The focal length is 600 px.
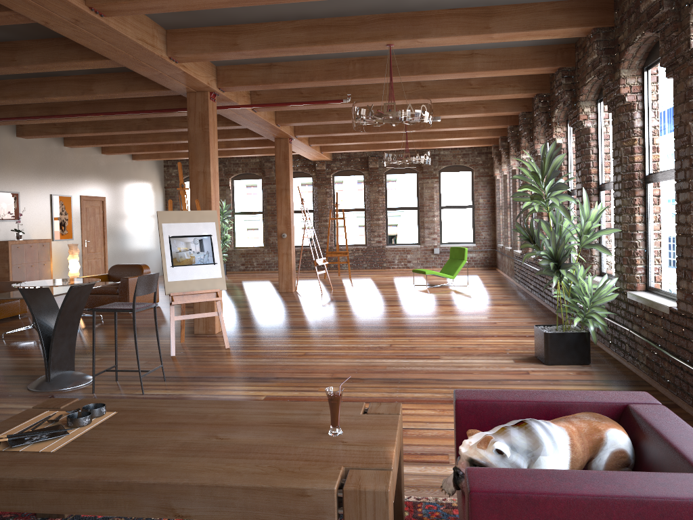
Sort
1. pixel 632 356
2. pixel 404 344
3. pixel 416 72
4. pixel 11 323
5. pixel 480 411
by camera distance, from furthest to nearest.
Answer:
pixel 11 323 → pixel 416 72 → pixel 404 344 → pixel 632 356 → pixel 480 411

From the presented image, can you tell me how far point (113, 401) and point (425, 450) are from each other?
182 centimetres

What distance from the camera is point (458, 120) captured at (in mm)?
11481

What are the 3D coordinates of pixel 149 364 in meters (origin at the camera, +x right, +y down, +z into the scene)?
(-1.99, 1.34, 6.06)

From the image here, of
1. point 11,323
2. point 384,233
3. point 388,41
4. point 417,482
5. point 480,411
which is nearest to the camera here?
point 480,411

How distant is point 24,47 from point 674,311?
6.62m

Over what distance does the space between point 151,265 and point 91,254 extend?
2.98m

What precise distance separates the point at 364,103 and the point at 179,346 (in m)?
3.52

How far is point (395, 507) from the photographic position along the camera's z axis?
2625 mm

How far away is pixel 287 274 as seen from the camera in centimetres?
1200

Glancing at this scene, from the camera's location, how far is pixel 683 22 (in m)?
4.05

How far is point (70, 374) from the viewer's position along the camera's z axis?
211 inches

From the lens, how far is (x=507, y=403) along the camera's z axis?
260 cm

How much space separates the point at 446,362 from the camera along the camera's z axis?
229 inches

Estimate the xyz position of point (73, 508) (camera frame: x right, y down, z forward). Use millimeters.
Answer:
(-918, 929, 2016)

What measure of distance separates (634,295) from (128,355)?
5106 mm

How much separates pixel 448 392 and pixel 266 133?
7567 mm

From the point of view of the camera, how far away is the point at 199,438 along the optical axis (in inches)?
93.2

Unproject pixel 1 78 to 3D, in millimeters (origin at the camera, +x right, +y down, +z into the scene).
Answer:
(-4531, -2020, 7863)

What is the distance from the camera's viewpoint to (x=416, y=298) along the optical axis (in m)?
10.6

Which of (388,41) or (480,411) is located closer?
(480,411)

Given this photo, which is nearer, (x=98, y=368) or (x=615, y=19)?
(x=615, y=19)

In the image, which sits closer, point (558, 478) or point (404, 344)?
point (558, 478)
